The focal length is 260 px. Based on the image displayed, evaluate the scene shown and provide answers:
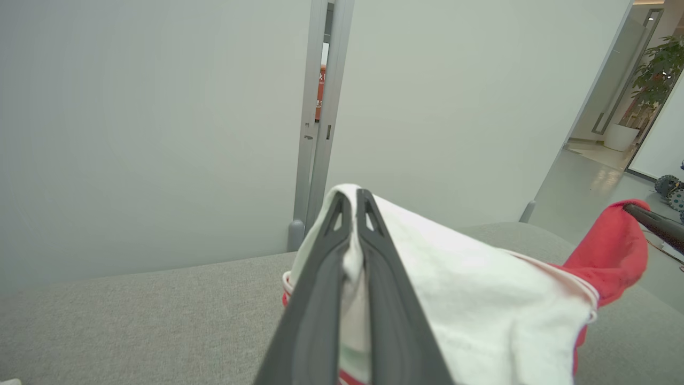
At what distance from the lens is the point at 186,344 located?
24.5 cm

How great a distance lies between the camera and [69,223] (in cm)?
49.8

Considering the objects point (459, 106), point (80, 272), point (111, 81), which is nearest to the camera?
point (111, 81)

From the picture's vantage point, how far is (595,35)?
2.606 ft

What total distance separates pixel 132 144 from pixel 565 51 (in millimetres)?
1176

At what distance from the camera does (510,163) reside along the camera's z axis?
0.919 m

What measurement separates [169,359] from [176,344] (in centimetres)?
1.4

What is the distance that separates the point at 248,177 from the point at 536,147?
0.993 m

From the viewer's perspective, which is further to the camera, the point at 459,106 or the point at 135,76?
the point at 459,106

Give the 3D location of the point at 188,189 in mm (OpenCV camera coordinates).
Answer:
(-331, 9, 556)

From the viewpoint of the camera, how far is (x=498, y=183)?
3.102 ft

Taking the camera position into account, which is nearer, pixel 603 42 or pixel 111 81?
pixel 111 81

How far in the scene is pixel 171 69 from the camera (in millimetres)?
452

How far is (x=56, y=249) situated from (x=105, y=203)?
0.493 ft

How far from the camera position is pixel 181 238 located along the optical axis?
60.0 centimetres

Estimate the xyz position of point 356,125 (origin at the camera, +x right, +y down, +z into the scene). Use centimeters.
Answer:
(3.5, -14.4, 63.3)

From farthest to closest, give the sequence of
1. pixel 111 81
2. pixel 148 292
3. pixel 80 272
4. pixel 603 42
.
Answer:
1. pixel 603 42
2. pixel 80 272
3. pixel 111 81
4. pixel 148 292

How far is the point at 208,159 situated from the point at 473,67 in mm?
693

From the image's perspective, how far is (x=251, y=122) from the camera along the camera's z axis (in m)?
0.542

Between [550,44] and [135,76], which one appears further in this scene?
[550,44]

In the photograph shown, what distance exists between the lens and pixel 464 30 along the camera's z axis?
0.623 meters

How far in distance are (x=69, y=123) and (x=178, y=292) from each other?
0.389m

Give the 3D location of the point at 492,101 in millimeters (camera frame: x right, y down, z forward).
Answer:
(443, -244, 758)
